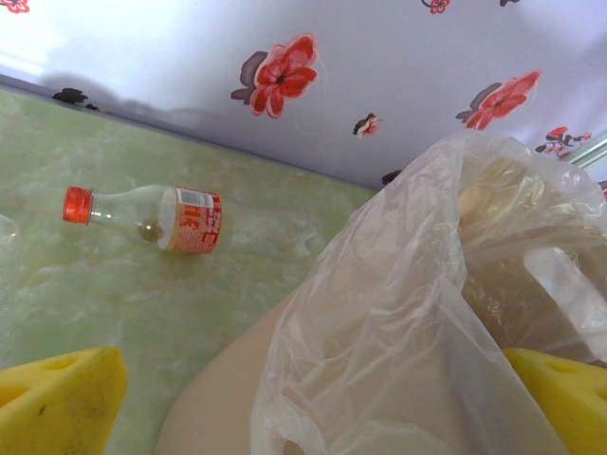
Input: Is the bottle at (175, 218) more or less of a hazard to an arm working on the right side of the view than to one on the left?
Output: less
Input: If the photo were rotated 180 degrees, which side would the bottle at (175, 218) end up on, left or right?
Output: right
